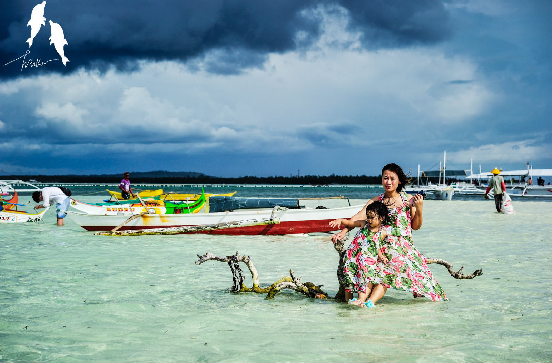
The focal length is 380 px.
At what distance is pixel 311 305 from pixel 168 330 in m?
1.76

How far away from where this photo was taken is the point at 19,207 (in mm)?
24969

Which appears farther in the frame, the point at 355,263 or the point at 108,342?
the point at 355,263

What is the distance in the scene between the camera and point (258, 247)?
10.5 m

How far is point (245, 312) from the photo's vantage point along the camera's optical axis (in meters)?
4.44

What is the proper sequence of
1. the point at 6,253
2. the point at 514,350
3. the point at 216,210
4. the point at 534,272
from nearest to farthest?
1. the point at 514,350
2. the point at 534,272
3. the point at 6,253
4. the point at 216,210

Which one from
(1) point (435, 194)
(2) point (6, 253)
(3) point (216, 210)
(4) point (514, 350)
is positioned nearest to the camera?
(4) point (514, 350)

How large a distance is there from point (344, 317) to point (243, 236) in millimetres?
8567

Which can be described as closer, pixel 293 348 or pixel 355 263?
pixel 293 348

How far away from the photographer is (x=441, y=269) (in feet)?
23.8

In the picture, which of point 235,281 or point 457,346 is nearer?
point 457,346

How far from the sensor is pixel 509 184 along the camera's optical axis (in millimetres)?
59719

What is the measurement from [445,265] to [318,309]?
1.91 m

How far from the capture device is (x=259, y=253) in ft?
31.3

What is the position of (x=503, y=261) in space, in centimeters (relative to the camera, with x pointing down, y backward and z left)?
(165, -786, -471)

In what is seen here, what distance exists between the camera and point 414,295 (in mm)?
4438

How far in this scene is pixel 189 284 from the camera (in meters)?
6.07

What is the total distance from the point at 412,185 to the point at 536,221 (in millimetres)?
39984

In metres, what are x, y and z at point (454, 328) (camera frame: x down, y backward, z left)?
(1.48, -3.84, -1.81)

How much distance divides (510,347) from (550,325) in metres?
0.94

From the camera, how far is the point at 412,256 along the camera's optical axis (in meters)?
4.36

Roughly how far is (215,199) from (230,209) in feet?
3.11

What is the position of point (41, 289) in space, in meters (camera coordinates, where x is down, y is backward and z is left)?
(1.57, -5.54, 3.42)
